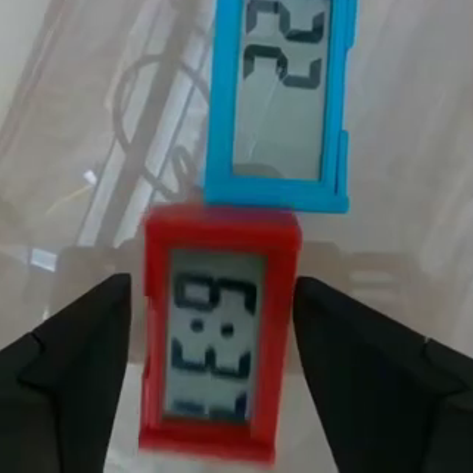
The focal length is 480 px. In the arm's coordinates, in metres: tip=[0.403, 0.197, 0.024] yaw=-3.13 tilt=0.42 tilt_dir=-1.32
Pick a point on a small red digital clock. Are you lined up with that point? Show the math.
Small red digital clock: at (220, 332)
Spot straight below the gripper: (210, 294)
Offset right in the image ≈ 0.002 m
Offset up in the image ≈ -0.010 m
Image right, in the arm's axes = (cos(yaw), sin(yaw)) = (cos(-3.13), sin(-3.13)) = (-1.000, -0.012)
Image up, in the arm's axes = (-sin(yaw), cos(yaw)) = (0.012, -1.000)
Move = offset right · image right + offset up · image up = 0.002 · (-1.000, -0.012) + (-0.010) · (0.012, -1.000) = (-0.002, 0.010) m
Target = tip + move = (0.403, 0.197) + (-0.002, 0.010) = (0.401, 0.207) m
Distance to move = √((-0.002)² + 0.010²) = 0.010 m
Lined up (within 0.02 m)? 0.010 < 0.02, so yes
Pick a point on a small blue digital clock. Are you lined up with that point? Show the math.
Small blue digital clock: at (283, 83)
Spot straight below the gripper: (210, 294)
Offset right in the image ≈ 0.019 m
Offset up in the image ≈ 0.052 m
Image right, in the arm's axes = (cos(yaw), sin(yaw)) = (cos(-3.13), sin(-3.13)) = (-1.000, -0.012)
Image up, in the arm's axes = (-sin(yaw), cos(yaw)) = (0.012, -1.000)
Move = offset right · image right + offset up · image up = 0.019 · (-1.000, -0.012) + 0.052 · (0.012, -1.000) = (-0.018, -0.052) m
Target = tip + move = (0.403, 0.197) + (-0.018, -0.052) = (0.385, 0.145) m
Distance to move = √((-0.018)² + (-0.052)²) = 0.055 m
Lined up (within 0.02 m)? 0.055 ≥ 0.02, so no
